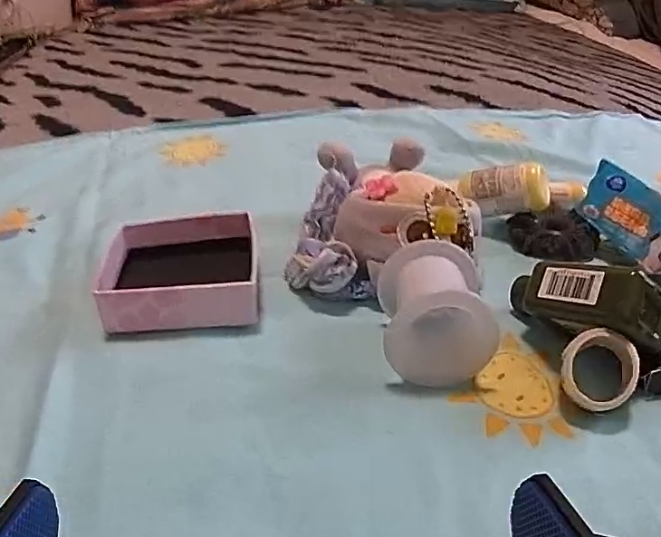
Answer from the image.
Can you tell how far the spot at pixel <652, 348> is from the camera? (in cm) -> approximately 21.0 centimeters
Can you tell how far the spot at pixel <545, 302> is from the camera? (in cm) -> approximately 24.5 centimeters
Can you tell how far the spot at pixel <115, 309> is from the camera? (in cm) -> approximately 24.4 centimeters
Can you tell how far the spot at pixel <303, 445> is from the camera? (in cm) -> approximately 20.2 centimeters
